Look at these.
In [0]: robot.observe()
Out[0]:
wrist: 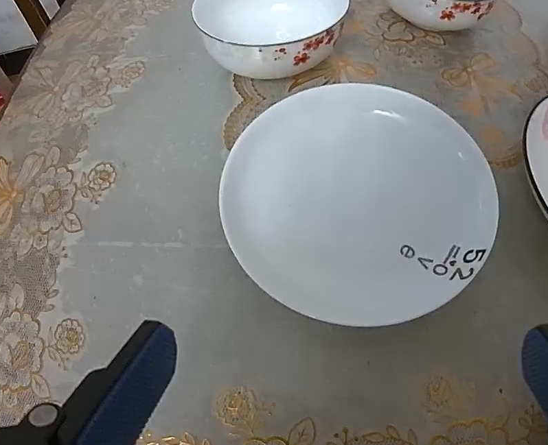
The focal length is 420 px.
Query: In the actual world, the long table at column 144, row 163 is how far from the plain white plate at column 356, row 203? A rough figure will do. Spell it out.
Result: sixteen centimetres
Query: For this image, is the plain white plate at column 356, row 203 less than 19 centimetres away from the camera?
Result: no
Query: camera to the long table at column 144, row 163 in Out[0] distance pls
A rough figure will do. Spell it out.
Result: thirty-one centimetres
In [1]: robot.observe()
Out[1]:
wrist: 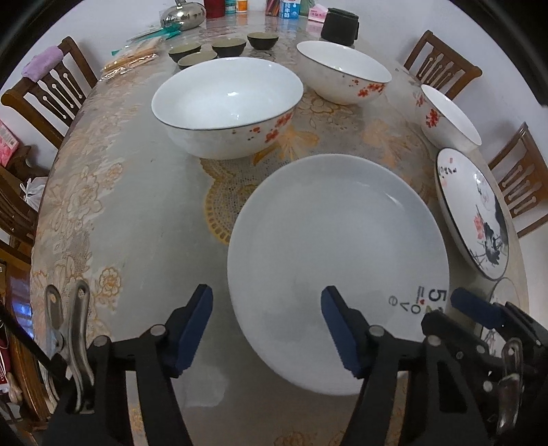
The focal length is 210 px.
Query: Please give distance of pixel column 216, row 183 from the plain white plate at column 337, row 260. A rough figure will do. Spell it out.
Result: twelve centimetres
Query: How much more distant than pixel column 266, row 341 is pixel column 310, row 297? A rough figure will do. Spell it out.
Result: three centimetres
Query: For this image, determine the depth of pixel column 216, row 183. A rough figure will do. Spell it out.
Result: seventeen centimetres
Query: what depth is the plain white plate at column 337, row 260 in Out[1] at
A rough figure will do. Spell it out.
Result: sixteen centimetres
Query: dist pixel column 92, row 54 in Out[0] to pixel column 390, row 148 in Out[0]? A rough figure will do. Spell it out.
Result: thirty-two centimetres
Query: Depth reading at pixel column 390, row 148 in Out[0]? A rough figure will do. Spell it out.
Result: thirty centimetres
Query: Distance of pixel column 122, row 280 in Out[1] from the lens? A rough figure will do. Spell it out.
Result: fourteen centimetres
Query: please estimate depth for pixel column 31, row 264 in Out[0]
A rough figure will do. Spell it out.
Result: twenty-eight centimetres
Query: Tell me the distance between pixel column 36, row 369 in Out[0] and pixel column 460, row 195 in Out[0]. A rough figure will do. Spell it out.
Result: thirty-two centimetres
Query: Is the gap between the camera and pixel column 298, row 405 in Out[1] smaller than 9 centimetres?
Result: no
